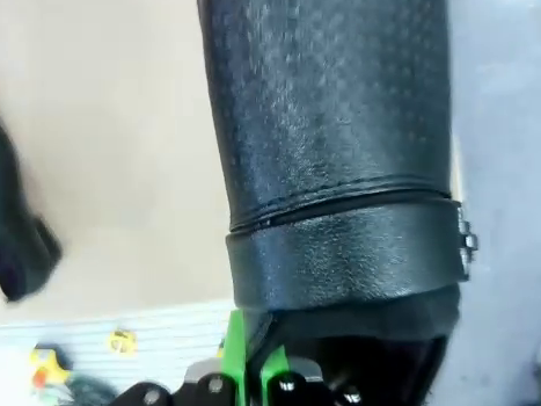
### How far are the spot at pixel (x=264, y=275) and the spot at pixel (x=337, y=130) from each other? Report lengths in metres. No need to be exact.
About 0.04 m apart.

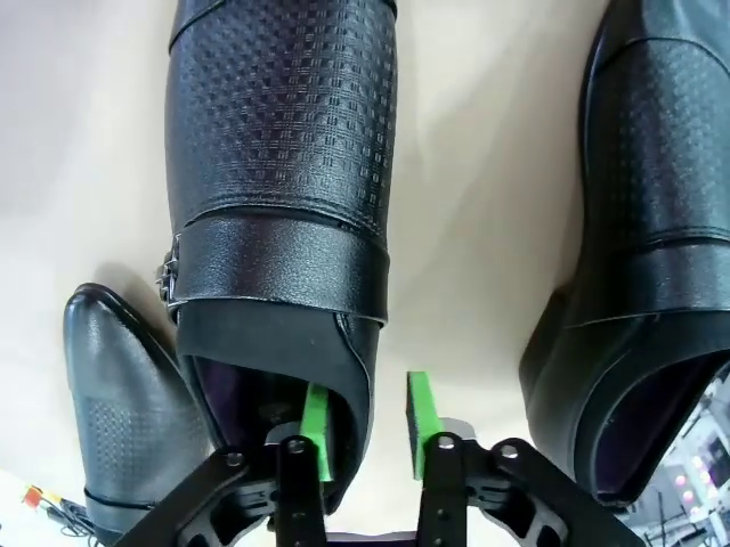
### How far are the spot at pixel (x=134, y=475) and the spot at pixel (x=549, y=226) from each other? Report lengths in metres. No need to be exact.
About 0.28 m apart.

